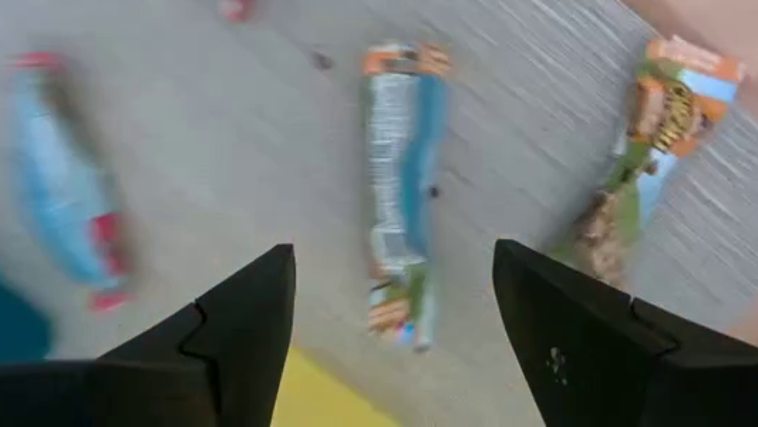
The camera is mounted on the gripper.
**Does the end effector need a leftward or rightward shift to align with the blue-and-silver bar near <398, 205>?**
right

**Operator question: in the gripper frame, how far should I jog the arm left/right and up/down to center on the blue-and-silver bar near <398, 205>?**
right by 0.5 inches, then down by 1.4 inches

